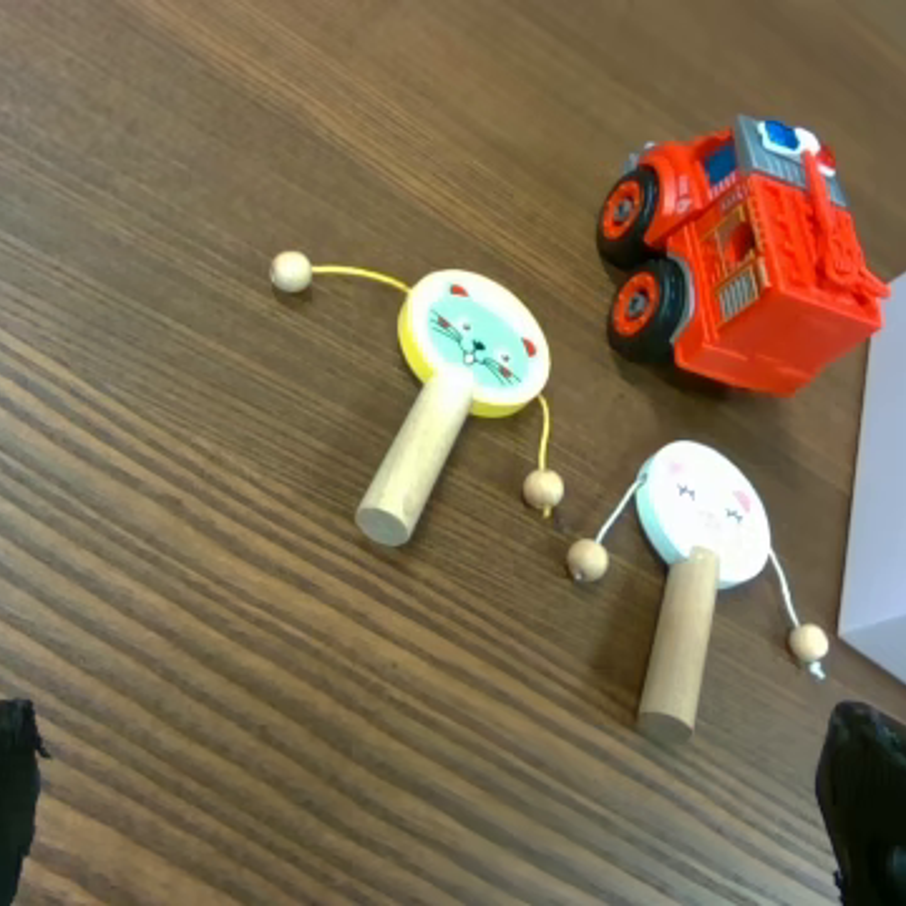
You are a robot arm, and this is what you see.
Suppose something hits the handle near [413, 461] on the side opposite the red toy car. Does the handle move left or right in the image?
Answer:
Right
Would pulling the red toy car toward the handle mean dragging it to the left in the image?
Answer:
Yes
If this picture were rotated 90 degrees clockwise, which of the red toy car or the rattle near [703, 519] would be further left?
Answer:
The rattle
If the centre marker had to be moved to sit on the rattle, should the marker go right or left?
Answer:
Right
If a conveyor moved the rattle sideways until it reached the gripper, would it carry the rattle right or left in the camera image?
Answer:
Left
